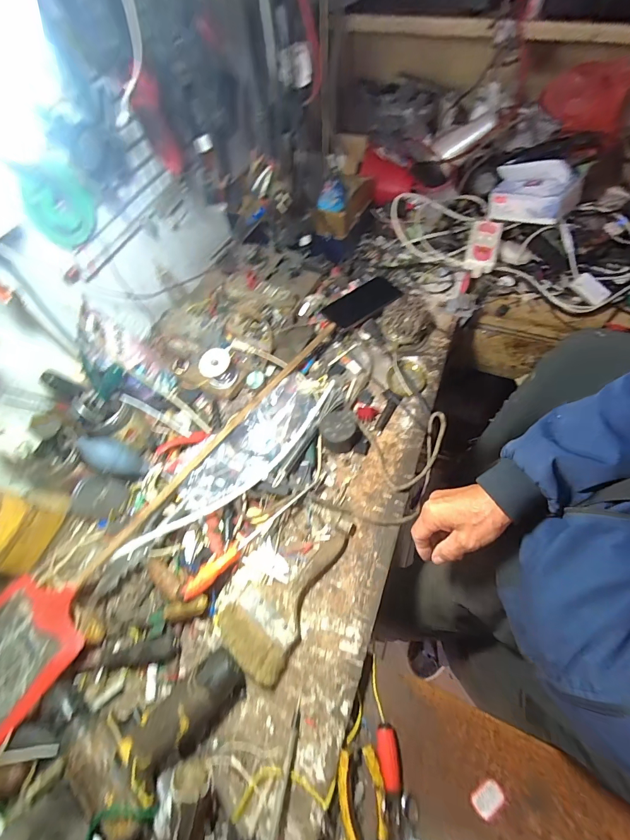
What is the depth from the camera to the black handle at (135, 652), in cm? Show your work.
Edges: (100, 666), (178, 644)
Actual size parallel to the image plane ≈ 10.6 cm
Size in the image = √((178 − 100)² + (666 − 644)²) = 81 px
Focal length ≈ 360 px
Distance = focal length × actual size / size in the image = 360 × 10.6 / 81 = 47.1 cm
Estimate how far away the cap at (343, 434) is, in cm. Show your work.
Edges: (341, 409), (341, 454)
Actual size parallel to the image plane ≈ 7.5 cm
Size in the image = 454 − 409 = 45 px
Distance = focal length × actual size / size in the image = 360 × 7.5 / 45 = 60.0 cm
